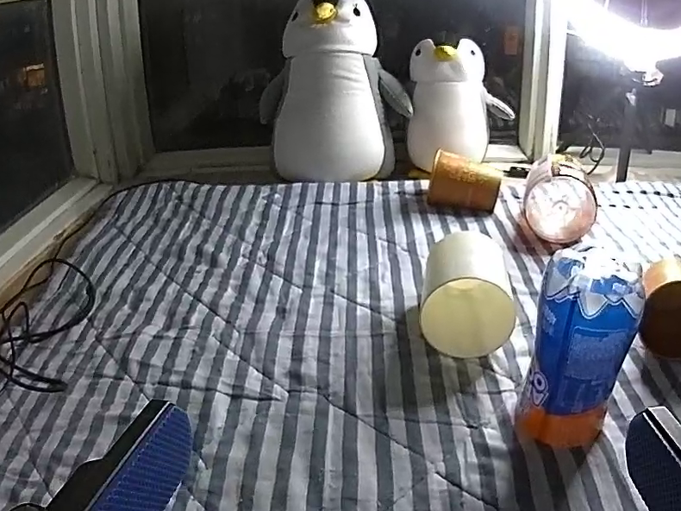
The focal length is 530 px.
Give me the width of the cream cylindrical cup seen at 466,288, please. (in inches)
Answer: To fit around the cream cylindrical cup seen at 466,288, the fingers should spread 2.7 in.
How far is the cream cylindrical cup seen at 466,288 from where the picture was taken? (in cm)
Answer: The estimated depth of the cream cylindrical cup seen at 466,288 from the camera is 39.3 cm.
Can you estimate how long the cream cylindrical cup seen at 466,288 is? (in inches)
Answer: The longest visible dimension of the cream cylindrical cup seen at 466,288 is 4.2 in.
